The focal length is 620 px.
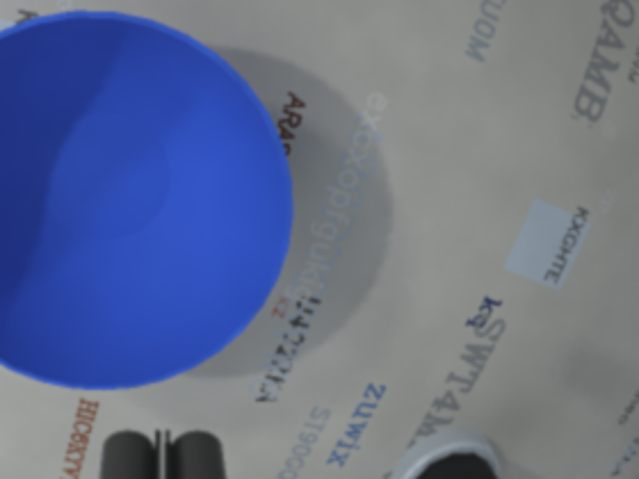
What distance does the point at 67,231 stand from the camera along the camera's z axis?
33.9 centimetres

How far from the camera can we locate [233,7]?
32.4 centimetres

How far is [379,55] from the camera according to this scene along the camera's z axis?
0.352 metres

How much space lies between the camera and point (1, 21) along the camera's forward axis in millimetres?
294

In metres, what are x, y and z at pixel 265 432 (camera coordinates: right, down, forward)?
(-0.036, 0.138, 0.427)

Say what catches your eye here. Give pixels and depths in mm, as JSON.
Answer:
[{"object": "bowl", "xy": [94, 199], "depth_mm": 337}]

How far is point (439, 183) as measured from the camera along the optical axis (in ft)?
1.274

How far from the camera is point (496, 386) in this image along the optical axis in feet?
1.507

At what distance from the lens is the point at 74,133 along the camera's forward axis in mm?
322

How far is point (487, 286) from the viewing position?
1.391ft
